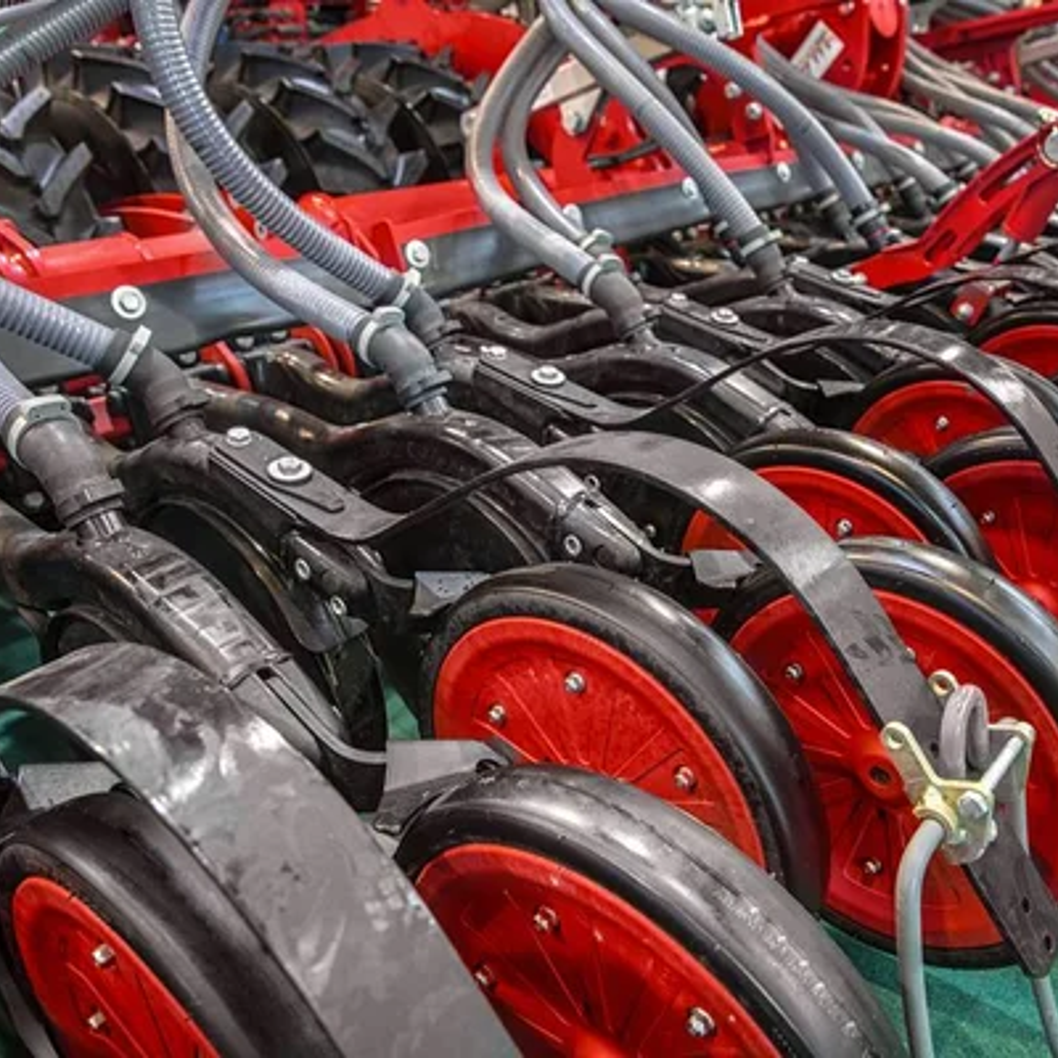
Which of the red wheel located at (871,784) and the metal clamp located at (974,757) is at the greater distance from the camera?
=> the red wheel
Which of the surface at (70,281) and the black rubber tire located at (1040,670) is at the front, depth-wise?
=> the black rubber tire located at (1040,670)
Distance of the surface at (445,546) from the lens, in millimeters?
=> ~1285 mm
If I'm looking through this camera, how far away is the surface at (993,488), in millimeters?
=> ~1409 mm
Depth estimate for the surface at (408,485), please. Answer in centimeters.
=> ~134.7 cm
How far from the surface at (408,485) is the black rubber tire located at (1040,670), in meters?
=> ~0.619 m
